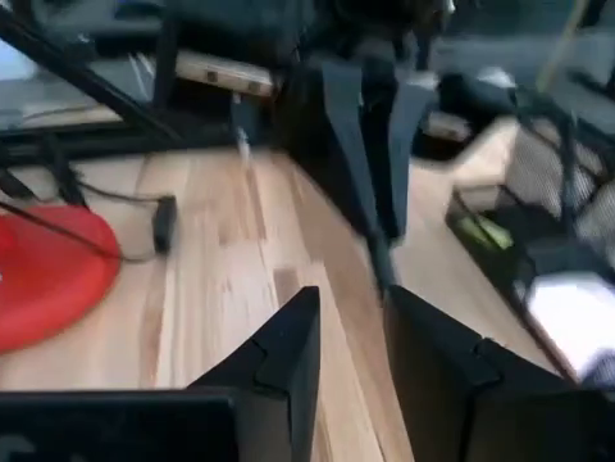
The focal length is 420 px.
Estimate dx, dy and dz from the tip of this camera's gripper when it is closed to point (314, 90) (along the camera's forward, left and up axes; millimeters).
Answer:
(77, 10, 81)

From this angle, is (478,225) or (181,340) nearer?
(181,340)

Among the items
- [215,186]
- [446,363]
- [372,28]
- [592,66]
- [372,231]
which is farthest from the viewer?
[592,66]

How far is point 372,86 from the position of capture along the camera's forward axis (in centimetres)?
19.6

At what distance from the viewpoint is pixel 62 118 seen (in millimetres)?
562

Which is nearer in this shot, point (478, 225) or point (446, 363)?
point (446, 363)

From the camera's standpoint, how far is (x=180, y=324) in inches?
12.22

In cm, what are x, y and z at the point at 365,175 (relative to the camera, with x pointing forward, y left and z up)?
(17.7, -2.5, 2.4)

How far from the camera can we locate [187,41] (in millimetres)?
175

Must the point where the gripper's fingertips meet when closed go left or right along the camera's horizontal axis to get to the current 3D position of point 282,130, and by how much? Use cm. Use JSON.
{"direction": "left", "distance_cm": 2.6}

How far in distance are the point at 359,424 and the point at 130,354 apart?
0.163m

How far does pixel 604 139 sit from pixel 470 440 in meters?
0.345

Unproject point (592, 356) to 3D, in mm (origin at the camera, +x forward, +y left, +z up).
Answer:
(262, -184, -81)

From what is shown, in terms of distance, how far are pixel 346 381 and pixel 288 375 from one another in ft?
0.745

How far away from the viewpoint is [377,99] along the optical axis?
200 mm

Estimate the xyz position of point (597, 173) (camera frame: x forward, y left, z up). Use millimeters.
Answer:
(299, -214, 42)

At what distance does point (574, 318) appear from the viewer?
28.6 centimetres

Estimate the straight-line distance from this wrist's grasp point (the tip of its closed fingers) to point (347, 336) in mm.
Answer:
199

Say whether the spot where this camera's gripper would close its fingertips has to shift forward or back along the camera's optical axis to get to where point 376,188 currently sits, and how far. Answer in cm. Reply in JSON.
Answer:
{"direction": "forward", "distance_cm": 7.3}

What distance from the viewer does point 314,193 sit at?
17.24 inches

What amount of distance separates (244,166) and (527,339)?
13.12 inches

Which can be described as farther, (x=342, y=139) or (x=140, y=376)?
(x=140, y=376)

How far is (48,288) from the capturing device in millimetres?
304

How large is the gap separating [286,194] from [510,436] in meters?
0.394

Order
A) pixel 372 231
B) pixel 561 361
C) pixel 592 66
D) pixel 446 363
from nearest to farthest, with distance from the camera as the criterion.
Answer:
pixel 446 363 < pixel 372 231 < pixel 561 361 < pixel 592 66

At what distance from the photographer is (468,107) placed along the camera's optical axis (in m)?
0.235

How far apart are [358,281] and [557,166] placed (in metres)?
0.185
